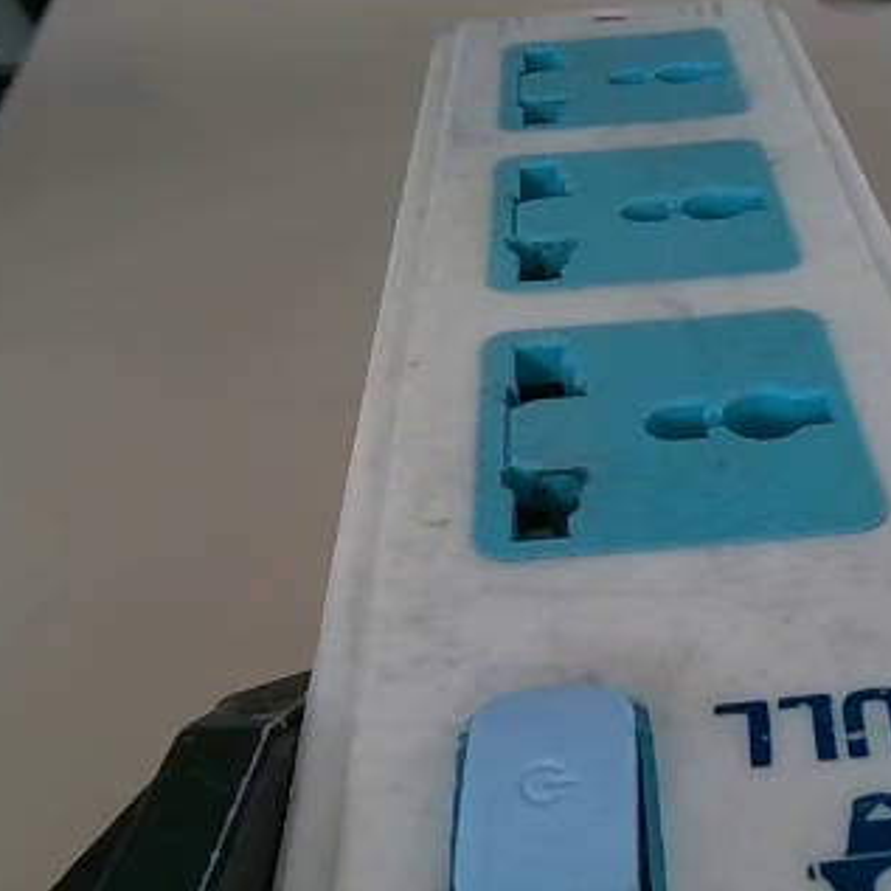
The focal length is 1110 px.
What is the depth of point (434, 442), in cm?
10.0
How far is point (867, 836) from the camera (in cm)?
6.8
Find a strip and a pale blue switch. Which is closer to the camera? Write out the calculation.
Strip: at (667, 490), depth ≈ 9.2 cm
Pale blue switch: at (543, 819), depth ≈ 6.7 cm
Depths: 6.7 < 9.2
Closer: pale blue switch
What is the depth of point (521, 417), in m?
0.101
